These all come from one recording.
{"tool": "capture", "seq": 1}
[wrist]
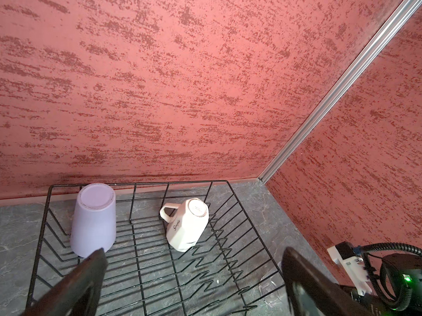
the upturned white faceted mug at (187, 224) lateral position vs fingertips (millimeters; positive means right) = -9
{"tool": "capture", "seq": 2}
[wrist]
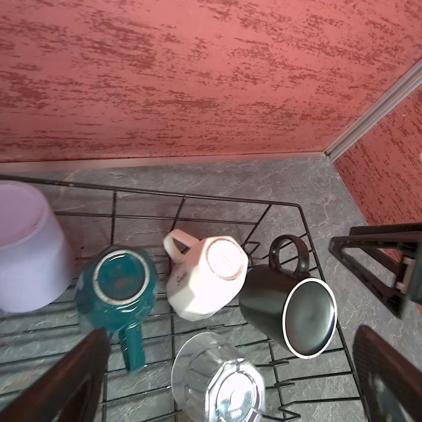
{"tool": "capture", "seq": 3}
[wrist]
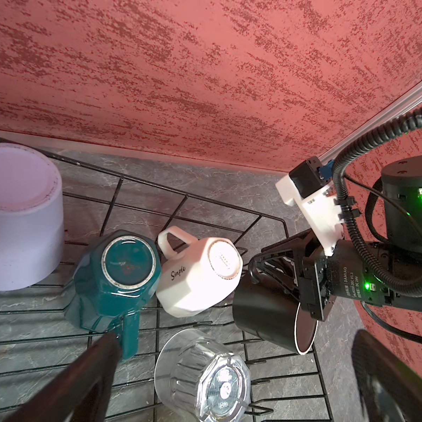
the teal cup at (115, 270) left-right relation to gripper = left
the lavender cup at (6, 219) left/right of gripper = left
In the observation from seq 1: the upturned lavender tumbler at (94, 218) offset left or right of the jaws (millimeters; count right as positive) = -164
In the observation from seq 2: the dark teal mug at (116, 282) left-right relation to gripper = left
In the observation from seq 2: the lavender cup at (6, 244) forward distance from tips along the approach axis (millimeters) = 97
